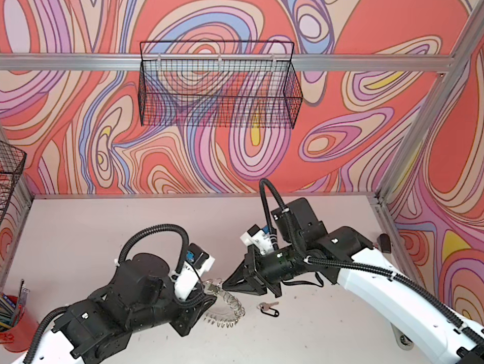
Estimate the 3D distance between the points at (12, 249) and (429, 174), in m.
1.251
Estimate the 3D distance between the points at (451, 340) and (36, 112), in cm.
107.0
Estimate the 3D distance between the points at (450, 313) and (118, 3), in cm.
88.8
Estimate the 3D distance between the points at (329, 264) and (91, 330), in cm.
35.9
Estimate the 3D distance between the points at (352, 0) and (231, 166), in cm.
53.4
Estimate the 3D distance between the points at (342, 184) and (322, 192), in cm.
6.7
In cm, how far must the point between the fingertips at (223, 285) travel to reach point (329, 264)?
24.1
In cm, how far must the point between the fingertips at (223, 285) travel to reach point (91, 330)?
32.6
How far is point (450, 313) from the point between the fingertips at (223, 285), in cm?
38.3
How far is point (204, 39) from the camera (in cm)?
91.7
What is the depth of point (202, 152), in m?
1.161
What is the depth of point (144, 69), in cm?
91.3
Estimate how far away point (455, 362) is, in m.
0.438
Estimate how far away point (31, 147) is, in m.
1.123
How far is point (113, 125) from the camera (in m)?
1.091
